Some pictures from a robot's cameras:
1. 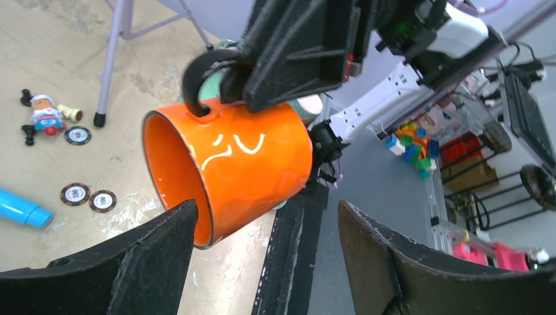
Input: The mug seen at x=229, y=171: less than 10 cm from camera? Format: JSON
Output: {"answer": false}
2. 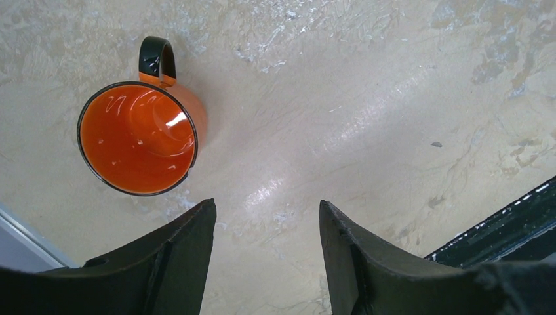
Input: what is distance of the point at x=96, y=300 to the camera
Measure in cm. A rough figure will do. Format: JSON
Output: {"answer_cm": 5}
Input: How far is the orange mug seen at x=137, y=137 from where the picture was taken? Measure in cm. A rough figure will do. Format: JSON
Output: {"answer_cm": 29}
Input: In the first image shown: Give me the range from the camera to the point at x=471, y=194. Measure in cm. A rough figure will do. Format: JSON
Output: {"answer_cm": 234}
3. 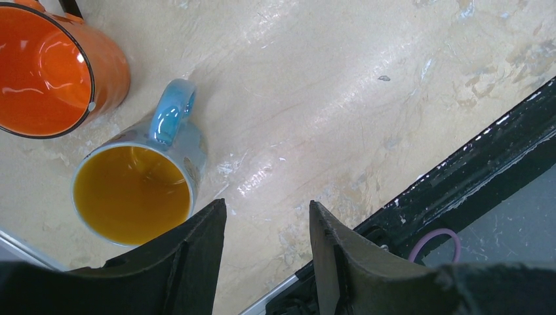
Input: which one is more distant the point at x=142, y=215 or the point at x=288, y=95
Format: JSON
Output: {"answer": "point at x=288, y=95"}
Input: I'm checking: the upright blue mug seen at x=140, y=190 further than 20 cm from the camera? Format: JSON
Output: {"answer": true}
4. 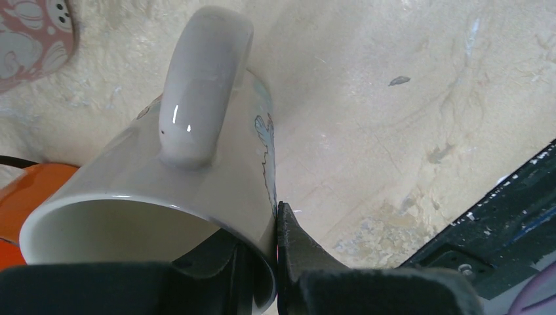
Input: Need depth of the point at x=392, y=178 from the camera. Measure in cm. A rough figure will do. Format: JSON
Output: {"answer_cm": 25}
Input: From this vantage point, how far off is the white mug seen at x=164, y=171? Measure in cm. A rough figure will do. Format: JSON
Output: {"answer_cm": 8}
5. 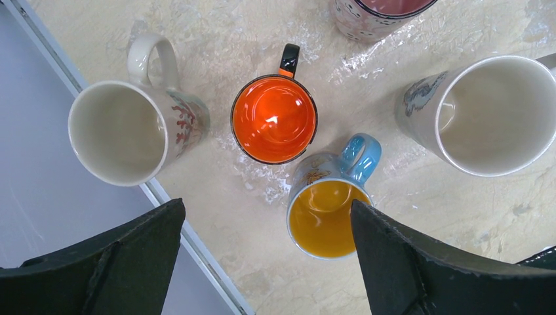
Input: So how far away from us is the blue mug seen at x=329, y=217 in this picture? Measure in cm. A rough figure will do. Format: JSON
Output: {"answer_cm": 36}
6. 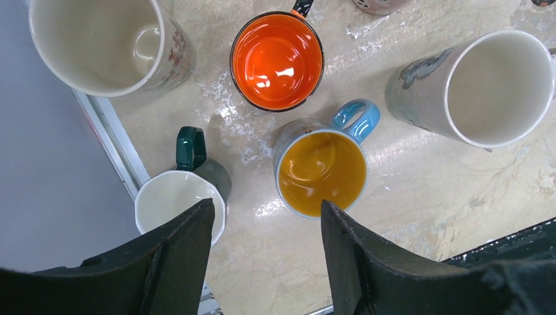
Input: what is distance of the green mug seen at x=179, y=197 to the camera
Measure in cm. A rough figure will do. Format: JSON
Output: {"answer_cm": 26}
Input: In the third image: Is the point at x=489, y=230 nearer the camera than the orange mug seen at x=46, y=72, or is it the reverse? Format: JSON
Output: {"answer": "orange mug seen at x=46, y=72"}
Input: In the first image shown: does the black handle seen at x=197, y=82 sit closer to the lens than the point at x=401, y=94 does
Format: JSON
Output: {"answer": true}
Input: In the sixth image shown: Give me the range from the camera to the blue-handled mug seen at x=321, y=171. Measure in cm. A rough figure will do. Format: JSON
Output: {"answer_cm": 36}
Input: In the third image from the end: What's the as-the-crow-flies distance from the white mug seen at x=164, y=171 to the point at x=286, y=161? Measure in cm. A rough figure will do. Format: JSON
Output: {"answer_cm": 17}
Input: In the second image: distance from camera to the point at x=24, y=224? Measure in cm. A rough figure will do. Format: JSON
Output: {"answer_cm": 31}
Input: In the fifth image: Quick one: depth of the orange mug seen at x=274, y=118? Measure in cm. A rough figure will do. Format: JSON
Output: {"answer_cm": 36}
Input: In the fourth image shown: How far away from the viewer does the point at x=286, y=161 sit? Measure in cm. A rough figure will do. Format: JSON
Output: {"answer_cm": 24}
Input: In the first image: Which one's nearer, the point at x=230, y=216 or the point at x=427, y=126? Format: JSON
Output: {"answer": "point at x=230, y=216"}
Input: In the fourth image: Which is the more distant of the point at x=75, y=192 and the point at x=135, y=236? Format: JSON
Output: {"answer": "point at x=135, y=236"}
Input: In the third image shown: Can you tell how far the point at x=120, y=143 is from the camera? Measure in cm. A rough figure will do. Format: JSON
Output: {"answer_cm": 19}
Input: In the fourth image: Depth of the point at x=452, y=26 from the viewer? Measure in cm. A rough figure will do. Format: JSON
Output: {"answer_cm": 18}
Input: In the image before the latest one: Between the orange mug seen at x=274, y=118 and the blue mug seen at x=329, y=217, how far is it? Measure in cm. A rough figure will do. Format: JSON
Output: {"answer_cm": 14}
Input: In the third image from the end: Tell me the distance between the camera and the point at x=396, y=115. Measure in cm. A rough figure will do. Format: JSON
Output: {"answer_cm": 22}
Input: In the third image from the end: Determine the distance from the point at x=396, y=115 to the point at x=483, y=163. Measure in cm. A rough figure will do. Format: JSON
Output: {"answer_cm": 10}
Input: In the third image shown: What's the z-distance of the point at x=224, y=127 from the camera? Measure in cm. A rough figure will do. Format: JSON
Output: {"answer_cm": 31}
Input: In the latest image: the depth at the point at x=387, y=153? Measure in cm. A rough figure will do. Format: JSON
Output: {"answer_cm": 38}
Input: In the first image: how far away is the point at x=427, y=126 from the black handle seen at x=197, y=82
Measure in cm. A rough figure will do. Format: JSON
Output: {"answer_cm": 105}
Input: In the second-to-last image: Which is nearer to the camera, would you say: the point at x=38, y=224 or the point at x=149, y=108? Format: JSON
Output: {"answer": "point at x=38, y=224"}
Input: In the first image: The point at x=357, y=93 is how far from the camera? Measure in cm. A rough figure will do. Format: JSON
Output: {"answer_cm": 90}
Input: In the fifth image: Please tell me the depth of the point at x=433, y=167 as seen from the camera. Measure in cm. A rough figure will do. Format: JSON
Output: {"answer_cm": 36}
